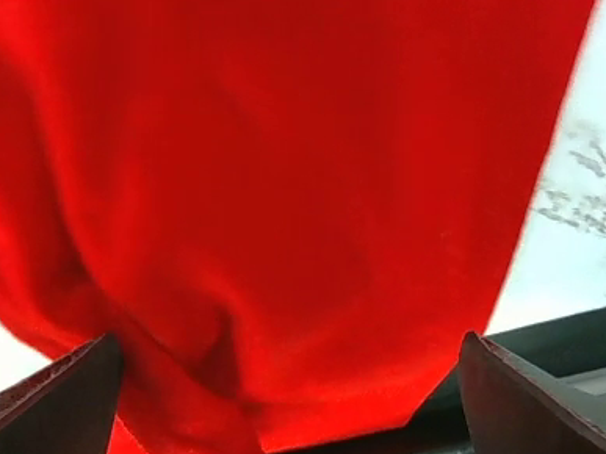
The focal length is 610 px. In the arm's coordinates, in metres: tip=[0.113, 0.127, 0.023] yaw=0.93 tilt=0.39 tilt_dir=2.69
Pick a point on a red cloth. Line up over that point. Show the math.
Red cloth: pixel (230, 130)
Where the gripper would land: (291, 333)
Gap right in the image ≈ -0.014 m
Gap up in the image ≈ 0.051 m
Image right, in the arm's axes = (cos(yaw), sin(yaw)) = (cos(0.93), sin(0.93)) = (0.598, 0.802)
Image up, in the arm's axes = (-sin(yaw), cos(yaw)) = (-0.802, 0.598)
Move = gap right · image right + gap up · image up = -0.014 · (0.598, 0.802) + 0.051 · (-0.802, 0.598) = (-0.049, 0.019) m
Target = tip + move = (0.113, 0.127) + (-0.049, 0.019) = (0.064, 0.146) m
Distance to move = √((-0.049)² + 0.019²) = 0.053 m
Lined up before the move (within 0.02 m)? 0.053 ≥ 0.02, so no
